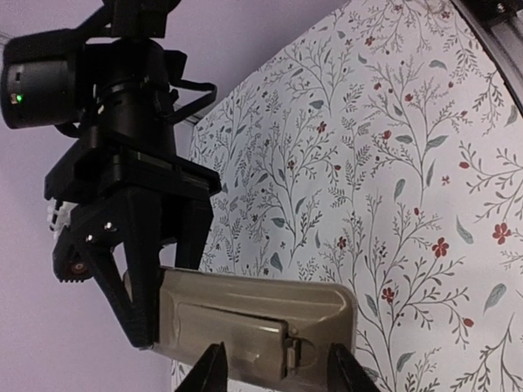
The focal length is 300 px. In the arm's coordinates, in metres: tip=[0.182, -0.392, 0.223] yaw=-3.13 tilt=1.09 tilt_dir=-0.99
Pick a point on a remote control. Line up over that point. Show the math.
Remote control: at (254, 327)
Spot straight below the gripper: (295, 357)
Offset right in the picture ≈ -0.013 m
Offset up in the picture ≈ 0.011 m
Picture right, in the arm's axes = (cos(yaw), sin(yaw)) = (cos(-3.13), sin(-3.13)) = (-1.000, -0.012)
Picture up, in the arm's axes = (-sin(yaw), cos(yaw)) = (0.012, -1.000)
Move = offset right × picture right + offset up × picture up = -0.013 × (-1.000, -0.012) + 0.011 × (0.012, -1.000) = (0.013, -0.011) m
Target = tip + move = (0.182, -0.392) + (0.013, -0.011) = (0.195, -0.403) m
Distance to move = √(0.013² + (-0.011)²) = 0.017 m
Lined up before moving (within 0.02 m)? 0.017 < 0.02, so yes
